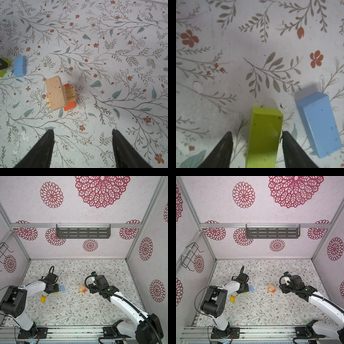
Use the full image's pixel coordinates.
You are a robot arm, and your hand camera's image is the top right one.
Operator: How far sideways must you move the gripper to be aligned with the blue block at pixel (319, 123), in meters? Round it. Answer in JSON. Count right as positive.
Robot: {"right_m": 0.06}
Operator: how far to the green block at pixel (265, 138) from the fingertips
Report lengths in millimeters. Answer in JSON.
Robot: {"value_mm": 8}
